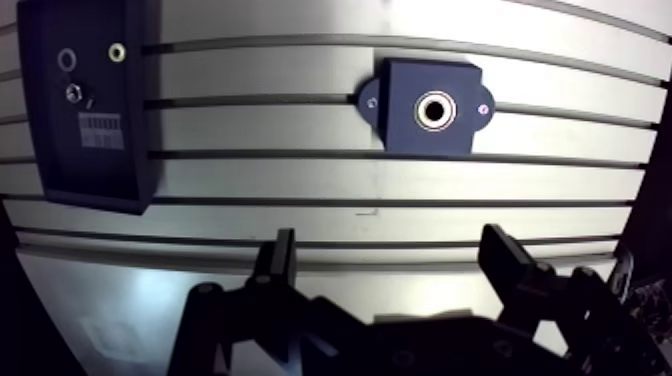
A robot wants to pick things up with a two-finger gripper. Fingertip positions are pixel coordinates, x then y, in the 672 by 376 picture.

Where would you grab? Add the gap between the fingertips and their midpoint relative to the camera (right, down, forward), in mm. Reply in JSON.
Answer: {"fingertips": [[76, 106], [84, 77]], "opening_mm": 31, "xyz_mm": [-225, -93, 298]}

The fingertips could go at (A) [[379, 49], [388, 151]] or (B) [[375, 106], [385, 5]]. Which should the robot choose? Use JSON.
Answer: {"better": "A", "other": "finger_hits_object"}

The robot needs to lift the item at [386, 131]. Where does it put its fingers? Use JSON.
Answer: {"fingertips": [[377, 147], [390, 49]]}

